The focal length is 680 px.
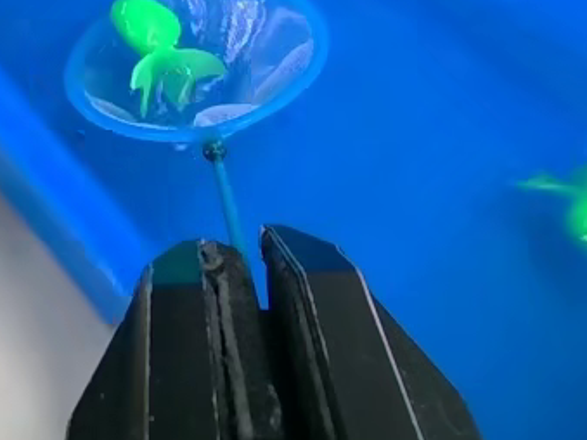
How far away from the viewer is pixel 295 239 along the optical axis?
0.086m

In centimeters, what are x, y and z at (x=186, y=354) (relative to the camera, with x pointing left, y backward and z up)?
(1.0, -6.4, -1.3)

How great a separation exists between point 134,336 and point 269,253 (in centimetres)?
2.5

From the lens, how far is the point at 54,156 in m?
0.126

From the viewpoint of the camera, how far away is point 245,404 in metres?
0.062

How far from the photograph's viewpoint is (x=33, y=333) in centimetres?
17.8

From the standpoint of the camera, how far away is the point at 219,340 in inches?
2.68

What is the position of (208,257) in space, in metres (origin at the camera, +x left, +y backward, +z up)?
(0.011, -0.083, -0.005)

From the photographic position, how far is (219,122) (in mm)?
180

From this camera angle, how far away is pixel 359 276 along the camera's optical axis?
2.99 inches

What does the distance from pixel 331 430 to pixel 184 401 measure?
0.013 metres

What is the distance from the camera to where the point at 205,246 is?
87mm
